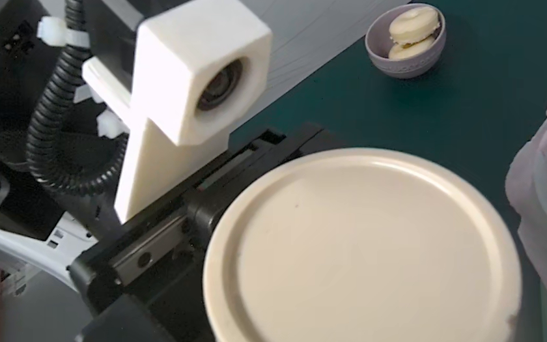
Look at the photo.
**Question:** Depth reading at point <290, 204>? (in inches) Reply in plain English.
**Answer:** Maybe 4.8 inches.

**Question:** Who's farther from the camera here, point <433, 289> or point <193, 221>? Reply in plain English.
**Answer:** I think point <193, 221>.

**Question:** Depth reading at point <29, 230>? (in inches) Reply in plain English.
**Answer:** The depth is 10.5 inches.

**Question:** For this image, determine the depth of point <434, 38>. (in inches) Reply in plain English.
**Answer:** Its depth is about 24.6 inches.

